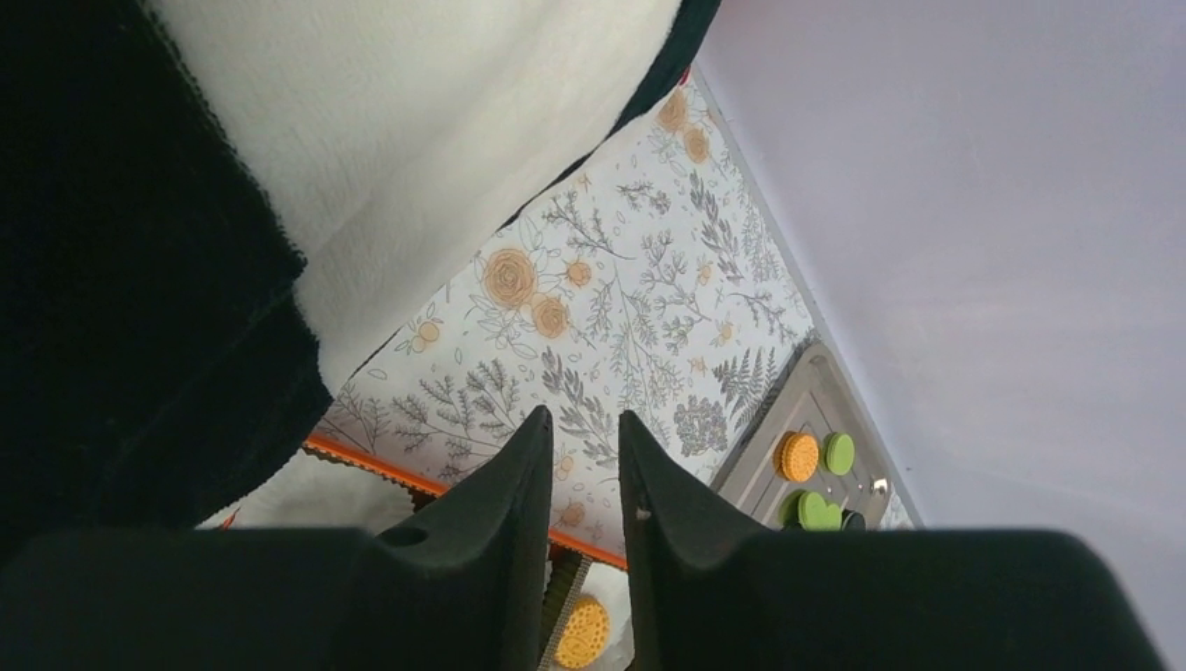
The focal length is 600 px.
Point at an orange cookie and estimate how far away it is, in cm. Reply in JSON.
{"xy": [800, 446], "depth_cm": 58.8}
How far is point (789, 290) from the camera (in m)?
0.588
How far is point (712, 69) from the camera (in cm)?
49.8
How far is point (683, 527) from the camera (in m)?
0.077
